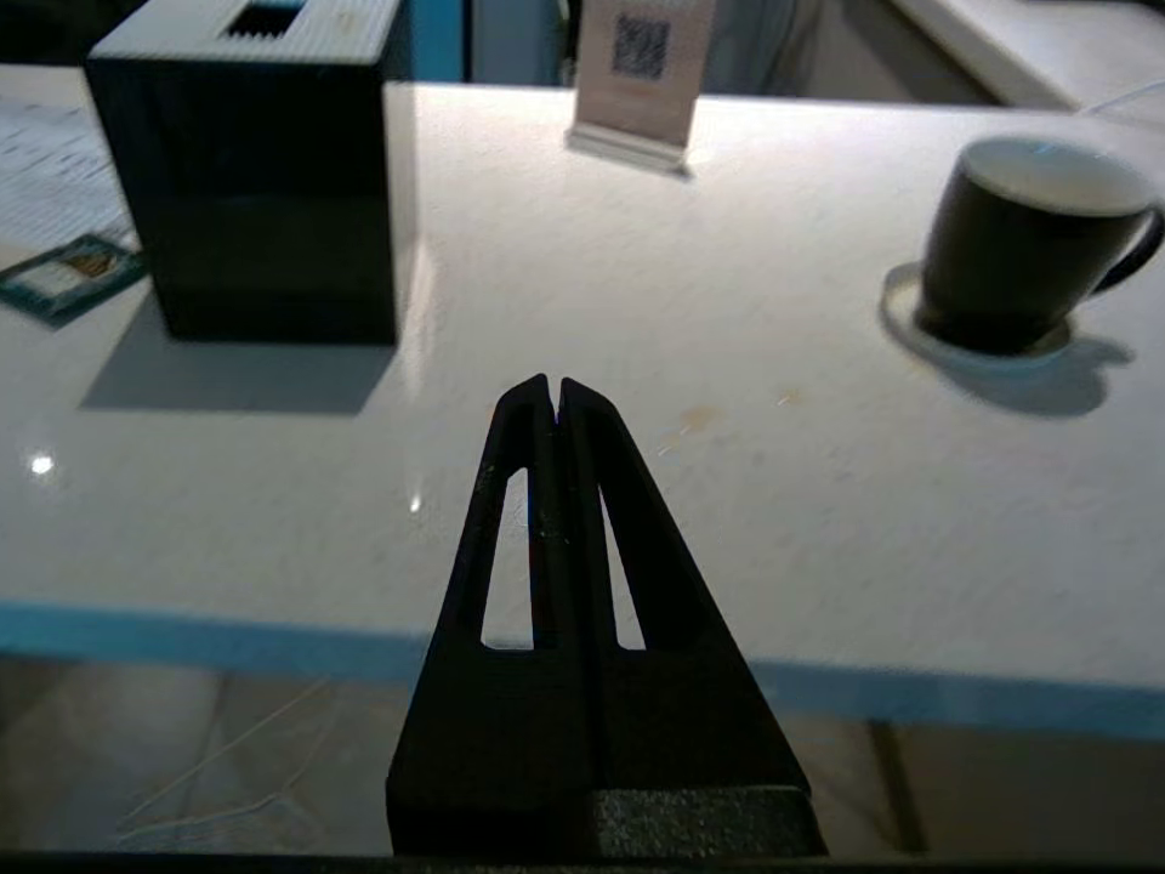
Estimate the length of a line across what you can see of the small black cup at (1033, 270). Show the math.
Real span ~ 11.6 cm
Endpoints: (1006, 354), (1076, 143)
Span in pixels = sqrt((1076 - 1006)**2 + (354 - 143)**2) = 222 px
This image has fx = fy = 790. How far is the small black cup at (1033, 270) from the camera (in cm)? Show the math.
Depth = focal length * real span / span in pixels = 790 * 11.6 / 222 = 41.3 cm
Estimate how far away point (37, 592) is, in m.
0.314
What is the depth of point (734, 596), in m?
0.323
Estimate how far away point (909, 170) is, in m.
0.595
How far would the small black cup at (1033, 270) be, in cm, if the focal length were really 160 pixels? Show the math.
Depth = focal length * real span / span in pixels = 160 * 11.6 / 222 = 8.4 cm
